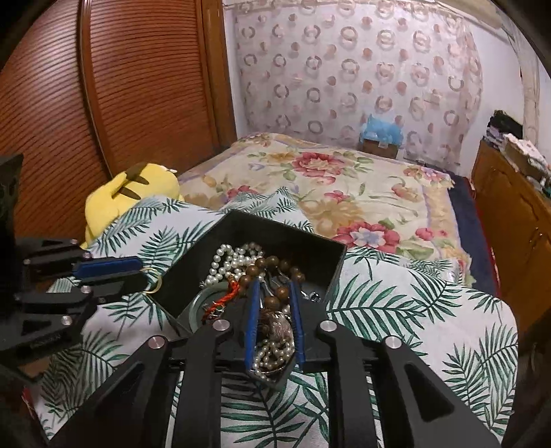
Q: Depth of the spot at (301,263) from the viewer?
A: About 20.8cm
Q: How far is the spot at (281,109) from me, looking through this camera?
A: About 182.9cm
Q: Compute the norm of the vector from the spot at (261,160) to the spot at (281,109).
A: About 111.5cm
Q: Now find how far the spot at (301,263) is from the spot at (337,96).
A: About 188.8cm
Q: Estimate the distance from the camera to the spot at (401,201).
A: About 77.5cm
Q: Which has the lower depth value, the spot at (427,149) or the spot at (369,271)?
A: The spot at (369,271)
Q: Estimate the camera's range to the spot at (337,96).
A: About 153.8cm
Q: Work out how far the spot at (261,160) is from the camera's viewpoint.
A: About 108.7cm
